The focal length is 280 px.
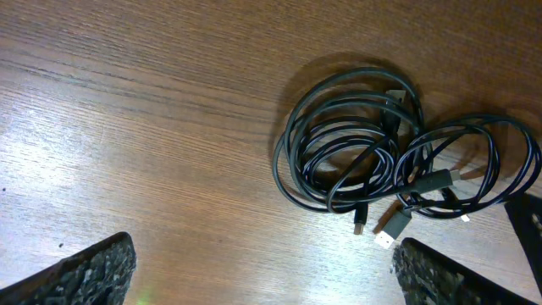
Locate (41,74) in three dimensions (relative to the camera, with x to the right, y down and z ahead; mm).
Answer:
(-150, -51, 177)

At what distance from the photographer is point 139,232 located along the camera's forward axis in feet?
0.810

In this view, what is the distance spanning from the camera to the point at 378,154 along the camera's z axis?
19.6 cm

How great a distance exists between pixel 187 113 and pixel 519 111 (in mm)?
233

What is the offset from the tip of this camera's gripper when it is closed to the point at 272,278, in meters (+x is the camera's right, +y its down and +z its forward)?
(0.001, 0.094, 0.185)

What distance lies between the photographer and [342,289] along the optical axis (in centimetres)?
28.9

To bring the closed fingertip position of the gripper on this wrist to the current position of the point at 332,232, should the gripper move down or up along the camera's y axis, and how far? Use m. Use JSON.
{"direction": "down", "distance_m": 0.038}

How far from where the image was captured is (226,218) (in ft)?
0.784

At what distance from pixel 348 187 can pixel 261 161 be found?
7.2 centimetres

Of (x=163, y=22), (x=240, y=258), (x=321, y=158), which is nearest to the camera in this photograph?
(x=163, y=22)

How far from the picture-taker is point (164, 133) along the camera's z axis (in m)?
0.198

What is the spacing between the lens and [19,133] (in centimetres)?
19.7

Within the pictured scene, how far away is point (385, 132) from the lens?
18.8cm

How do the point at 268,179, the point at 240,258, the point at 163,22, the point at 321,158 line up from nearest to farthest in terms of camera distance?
the point at 163,22
the point at 321,158
the point at 268,179
the point at 240,258

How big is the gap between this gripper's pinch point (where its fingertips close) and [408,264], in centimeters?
4.6

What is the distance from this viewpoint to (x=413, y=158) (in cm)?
19.7

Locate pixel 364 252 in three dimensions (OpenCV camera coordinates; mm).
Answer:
(89, 96, 262)

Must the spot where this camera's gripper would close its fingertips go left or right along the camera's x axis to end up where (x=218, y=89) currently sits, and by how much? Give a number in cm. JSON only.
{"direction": "left", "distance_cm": 3.5}

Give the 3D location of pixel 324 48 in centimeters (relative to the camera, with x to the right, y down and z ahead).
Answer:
(3.3, -6.5, 17.0)

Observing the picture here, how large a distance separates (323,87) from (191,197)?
0.447 ft

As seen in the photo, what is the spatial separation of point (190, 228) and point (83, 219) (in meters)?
0.093

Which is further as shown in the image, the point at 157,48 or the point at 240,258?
the point at 240,258

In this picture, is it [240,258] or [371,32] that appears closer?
[371,32]

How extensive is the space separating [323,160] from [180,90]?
0.362 ft

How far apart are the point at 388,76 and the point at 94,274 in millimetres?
178

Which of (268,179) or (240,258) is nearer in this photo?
(268,179)

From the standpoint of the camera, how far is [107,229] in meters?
0.245
